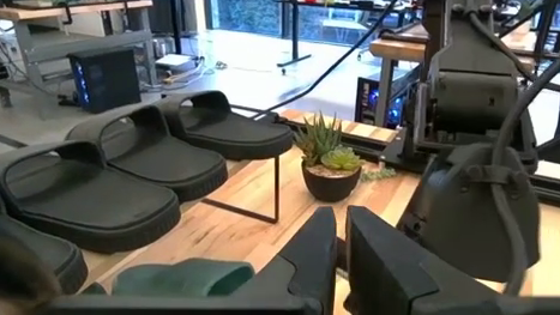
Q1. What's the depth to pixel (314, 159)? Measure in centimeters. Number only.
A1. 65.9

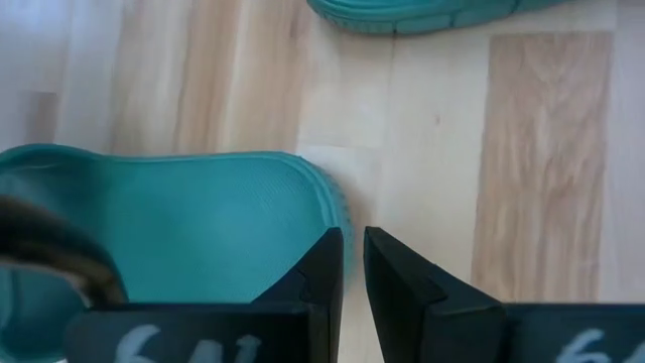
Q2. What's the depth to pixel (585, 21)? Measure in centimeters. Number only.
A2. 13.8

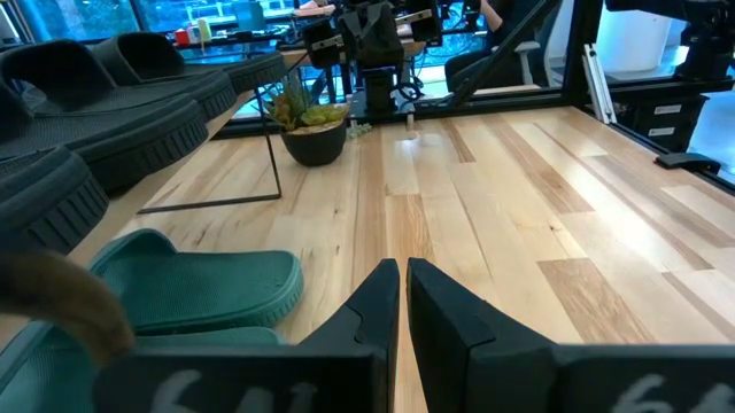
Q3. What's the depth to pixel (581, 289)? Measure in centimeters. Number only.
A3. 29.4

